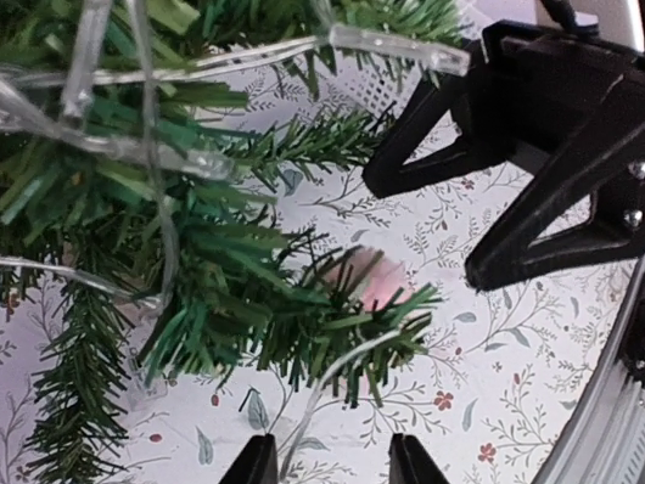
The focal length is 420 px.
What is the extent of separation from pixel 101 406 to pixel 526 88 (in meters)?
0.232

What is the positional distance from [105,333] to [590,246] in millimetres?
198

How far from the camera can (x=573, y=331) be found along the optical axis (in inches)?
15.58

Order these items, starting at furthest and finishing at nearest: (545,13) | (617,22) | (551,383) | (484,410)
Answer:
(551,383), (484,410), (545,13), (617,22)

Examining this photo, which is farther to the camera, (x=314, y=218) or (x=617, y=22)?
(x=314, y=218)

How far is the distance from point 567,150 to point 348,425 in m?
0.246

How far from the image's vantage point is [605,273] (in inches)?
18.24

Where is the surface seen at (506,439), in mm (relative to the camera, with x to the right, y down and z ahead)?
(160, 173, 310)

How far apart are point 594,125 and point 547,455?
0.339 m

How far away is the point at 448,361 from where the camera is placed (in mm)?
333

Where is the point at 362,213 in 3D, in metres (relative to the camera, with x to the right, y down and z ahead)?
(0.037, -0.027, 0.384)

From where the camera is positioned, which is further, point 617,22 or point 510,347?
point 510,347

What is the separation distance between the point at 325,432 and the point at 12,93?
283 mm

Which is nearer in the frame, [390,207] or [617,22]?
[617,22]

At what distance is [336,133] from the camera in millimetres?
182

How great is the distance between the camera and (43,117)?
0.050 m

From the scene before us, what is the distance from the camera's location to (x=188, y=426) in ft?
0.826

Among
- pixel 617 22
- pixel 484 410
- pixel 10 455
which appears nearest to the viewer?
pixel 617 22

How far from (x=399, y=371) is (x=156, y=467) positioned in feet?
0.645

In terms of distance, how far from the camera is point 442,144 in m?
0.472

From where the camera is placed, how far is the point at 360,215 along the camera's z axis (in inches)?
15.09

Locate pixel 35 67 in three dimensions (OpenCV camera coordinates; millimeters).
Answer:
(-44, -26, 49)

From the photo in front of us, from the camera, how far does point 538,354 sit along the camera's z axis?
0.366 m
